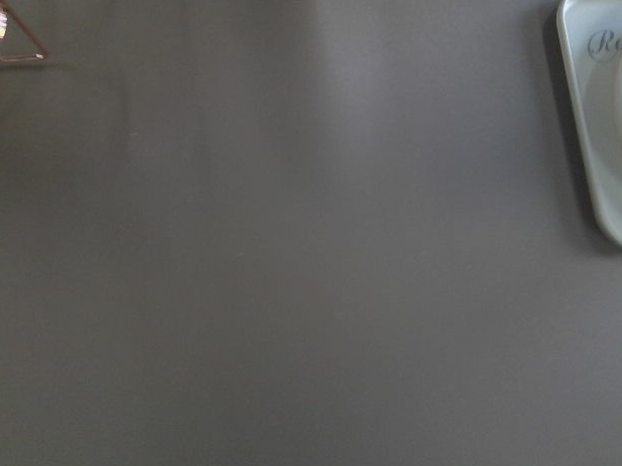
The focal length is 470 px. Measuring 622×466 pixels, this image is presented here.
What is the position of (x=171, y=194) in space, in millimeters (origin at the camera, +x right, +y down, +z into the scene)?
(-101, -28, 341)

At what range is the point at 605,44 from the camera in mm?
387

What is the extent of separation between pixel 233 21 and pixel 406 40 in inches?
5.37

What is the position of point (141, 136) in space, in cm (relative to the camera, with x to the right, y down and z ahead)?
(-12.4, -7.1, 34.4)

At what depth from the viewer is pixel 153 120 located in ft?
1.138

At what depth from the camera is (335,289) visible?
0.343 m

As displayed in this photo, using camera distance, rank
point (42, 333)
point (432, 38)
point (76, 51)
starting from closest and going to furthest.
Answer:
1. point (42, 333)
2. point (76, 51)
3. point (432, 38)

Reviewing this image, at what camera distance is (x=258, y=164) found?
1.146 feet

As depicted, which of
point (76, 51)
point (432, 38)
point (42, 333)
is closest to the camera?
point (42, 333)

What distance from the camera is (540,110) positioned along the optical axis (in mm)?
375

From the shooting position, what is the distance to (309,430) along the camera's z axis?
329 millimetres

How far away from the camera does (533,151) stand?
37.0 cm

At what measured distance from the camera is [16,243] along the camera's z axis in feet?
1.079

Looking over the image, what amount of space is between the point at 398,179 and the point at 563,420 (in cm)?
21.6

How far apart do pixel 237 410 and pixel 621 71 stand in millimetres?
398

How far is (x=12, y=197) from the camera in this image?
13.08 inches

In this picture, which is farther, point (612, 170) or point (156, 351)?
point (612, 170)

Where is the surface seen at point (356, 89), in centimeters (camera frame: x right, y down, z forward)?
(3.5, -11.2, 36.3)

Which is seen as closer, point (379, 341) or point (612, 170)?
point (379, 341)

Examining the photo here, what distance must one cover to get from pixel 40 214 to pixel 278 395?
21.2cm

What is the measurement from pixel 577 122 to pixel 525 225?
9.8cm

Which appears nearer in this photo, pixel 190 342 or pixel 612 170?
pixel 190 342

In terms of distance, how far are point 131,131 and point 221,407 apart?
8.23 inches
